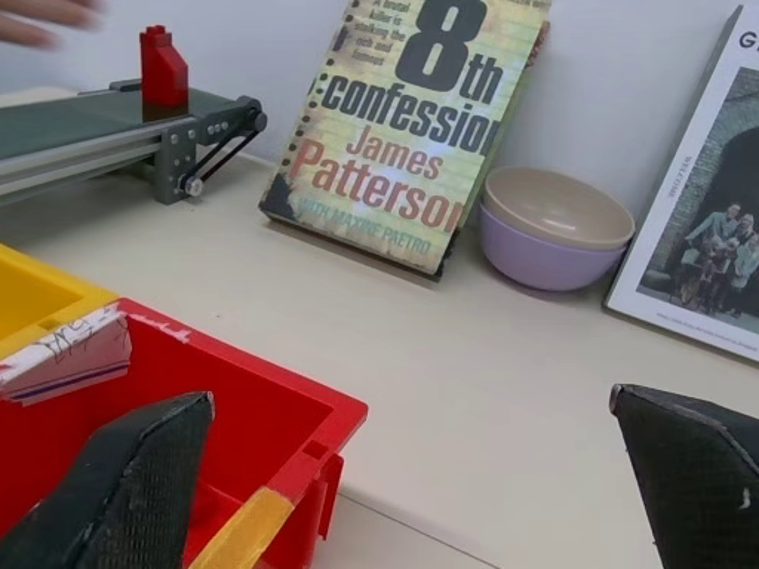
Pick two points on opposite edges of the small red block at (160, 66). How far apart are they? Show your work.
True size ≈ 4.1 cm
Endpoints: (141, 66), (187, 66)
Size in the image = 187 - 141 = 46 px
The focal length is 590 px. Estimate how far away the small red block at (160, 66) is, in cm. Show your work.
Distance from the camera = focal length · true size / size in the image = 590 · 4.1 / 46 = 52.6 cm
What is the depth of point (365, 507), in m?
0.294
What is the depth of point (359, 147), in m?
0.516
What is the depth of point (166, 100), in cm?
54.4
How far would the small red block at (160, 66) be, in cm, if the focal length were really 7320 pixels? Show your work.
Distance from the camera = focal length · true size / size in the image = 7320 · 4.1 / 46 = 652.4 cm
